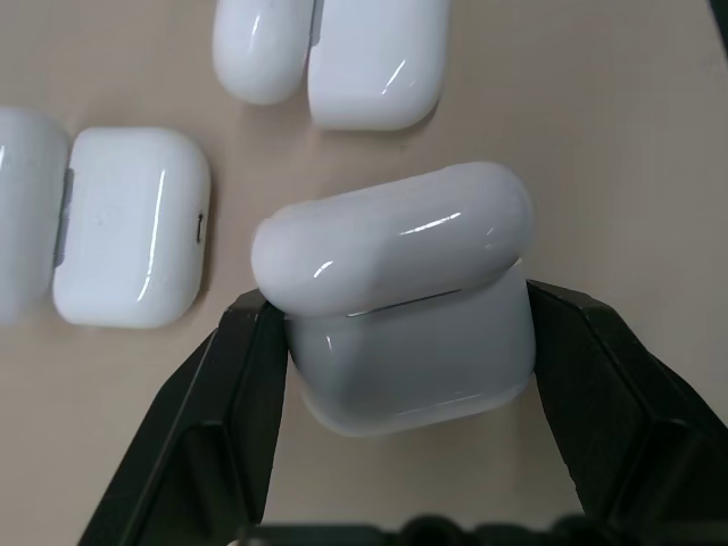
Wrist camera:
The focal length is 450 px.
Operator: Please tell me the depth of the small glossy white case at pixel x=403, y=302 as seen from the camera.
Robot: About 0.080 m from the camera.
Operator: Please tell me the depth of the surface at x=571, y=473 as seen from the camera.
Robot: About 0.075 m from the camera.
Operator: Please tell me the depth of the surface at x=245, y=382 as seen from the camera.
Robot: About 0.066 m from the camera.
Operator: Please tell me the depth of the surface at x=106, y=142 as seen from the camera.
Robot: About 0.101 m from the camera.
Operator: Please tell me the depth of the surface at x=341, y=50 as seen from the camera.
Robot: About 0.089 m from the camera.
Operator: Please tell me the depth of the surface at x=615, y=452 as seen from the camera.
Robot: About 0.065 m from the camera.
